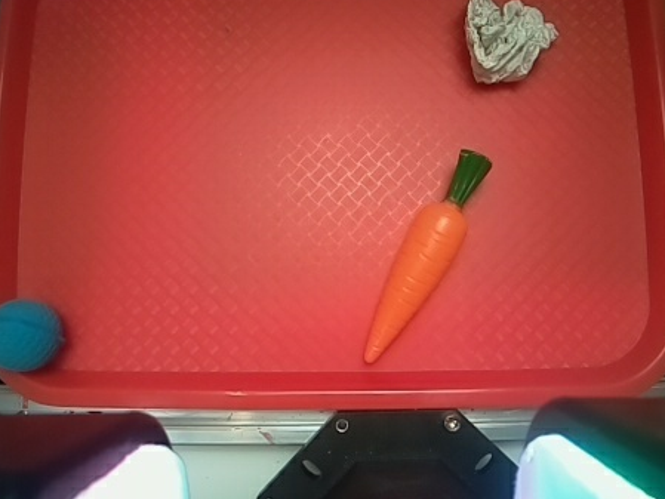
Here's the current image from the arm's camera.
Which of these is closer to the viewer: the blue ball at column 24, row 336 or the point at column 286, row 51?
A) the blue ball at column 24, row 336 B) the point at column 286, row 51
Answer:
A
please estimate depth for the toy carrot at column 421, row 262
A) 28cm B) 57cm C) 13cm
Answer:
A
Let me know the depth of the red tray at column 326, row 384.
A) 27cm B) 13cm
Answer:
A
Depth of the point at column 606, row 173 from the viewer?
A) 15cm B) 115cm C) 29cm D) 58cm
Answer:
C
